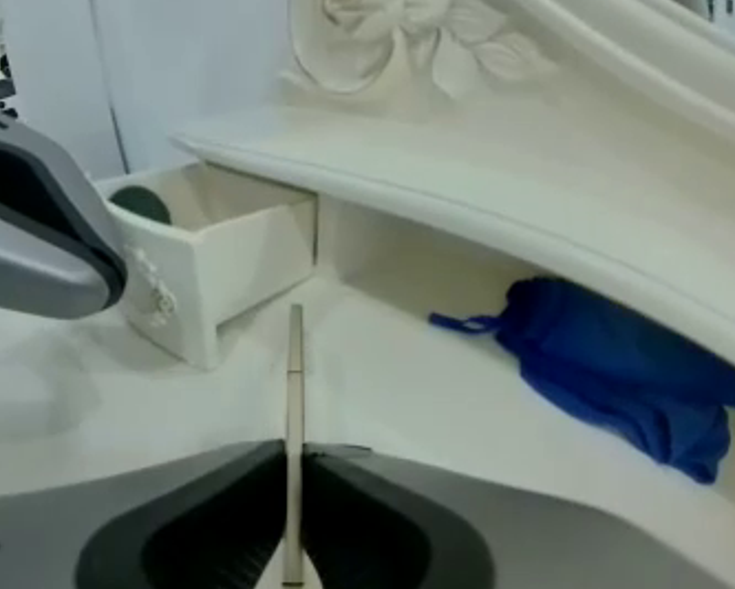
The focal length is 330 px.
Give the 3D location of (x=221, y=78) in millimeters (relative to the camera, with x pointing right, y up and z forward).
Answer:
(-198, 315, 394)

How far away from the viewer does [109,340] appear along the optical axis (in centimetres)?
16.7

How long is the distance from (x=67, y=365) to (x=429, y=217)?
21.6 centimetres

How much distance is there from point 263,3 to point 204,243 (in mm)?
355

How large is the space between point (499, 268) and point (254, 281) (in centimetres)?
17.0

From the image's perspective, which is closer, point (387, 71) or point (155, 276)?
point (155, 276)

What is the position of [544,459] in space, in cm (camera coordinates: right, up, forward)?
(8.4, -7.6, 14.5)

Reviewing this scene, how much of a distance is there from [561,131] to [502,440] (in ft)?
0.581

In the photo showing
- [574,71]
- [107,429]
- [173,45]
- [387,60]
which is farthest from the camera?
[173,45]

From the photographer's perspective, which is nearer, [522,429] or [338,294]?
[522,429]

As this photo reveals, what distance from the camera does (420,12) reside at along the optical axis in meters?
0.191

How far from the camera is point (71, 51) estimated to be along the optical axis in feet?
1.807

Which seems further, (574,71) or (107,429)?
(574,71)

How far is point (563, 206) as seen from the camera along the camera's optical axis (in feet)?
0.453

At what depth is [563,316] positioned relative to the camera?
0.589 ft

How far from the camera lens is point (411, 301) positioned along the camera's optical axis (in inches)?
8.78

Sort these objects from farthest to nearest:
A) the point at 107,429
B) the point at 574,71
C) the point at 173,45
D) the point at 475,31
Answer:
the point at 173,45, the point at 475,31, the point at 574,71, the point at 107,429

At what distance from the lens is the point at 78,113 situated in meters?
0.659

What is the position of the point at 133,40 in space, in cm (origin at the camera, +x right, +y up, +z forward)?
(-47.3, 55.0, 48.5)

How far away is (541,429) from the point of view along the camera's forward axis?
0.158 meters

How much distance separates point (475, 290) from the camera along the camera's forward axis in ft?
0.777

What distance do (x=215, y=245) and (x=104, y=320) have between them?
0.369ft
